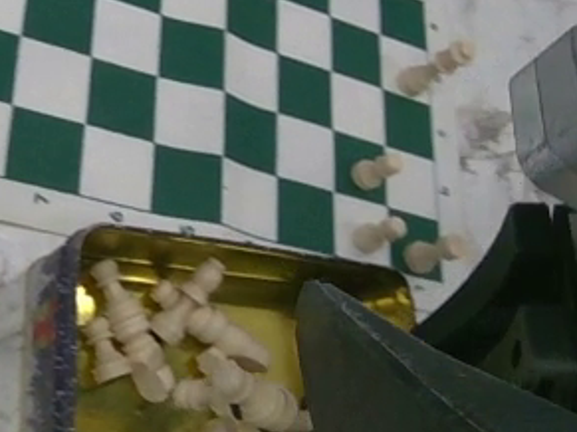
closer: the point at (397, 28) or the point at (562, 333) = The point at (562, 333).
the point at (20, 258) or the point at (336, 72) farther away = The point at (336, 72).
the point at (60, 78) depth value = 399 mm.
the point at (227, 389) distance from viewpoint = 387 mm.
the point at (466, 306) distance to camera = 287 mm.
